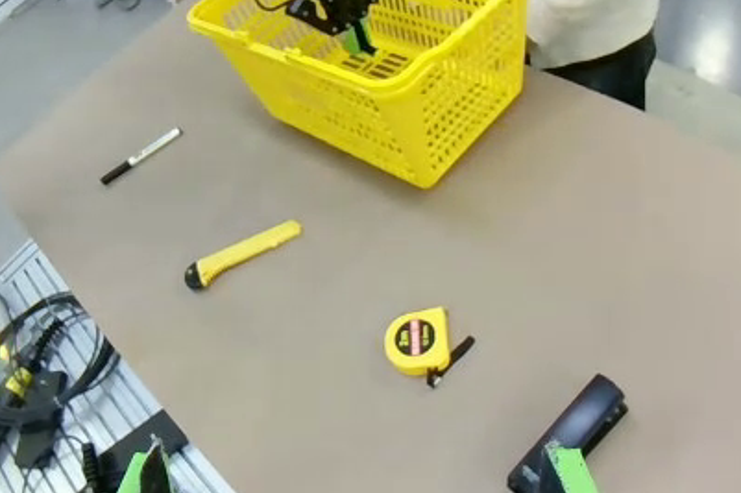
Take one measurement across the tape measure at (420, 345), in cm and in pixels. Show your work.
Real size: about 7.0 cm
Endpoints: (398, 370), (448, 314)
Apparent size = sqrt((448 - 398)^2 + (370 - 314)^2) = 75 px
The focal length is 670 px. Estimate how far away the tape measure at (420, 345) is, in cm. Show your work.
Distance = focal length * real size / apparent size = 670 * 7.0 / 75 = 62.5 cm
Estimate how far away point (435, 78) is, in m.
0.604
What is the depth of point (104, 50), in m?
3.071
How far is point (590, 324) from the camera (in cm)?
58.7
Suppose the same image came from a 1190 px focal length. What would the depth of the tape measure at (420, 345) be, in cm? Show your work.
Distance = focal length * real size / apparent size = 1190 * 7.0 / 75 = 111.1 cm
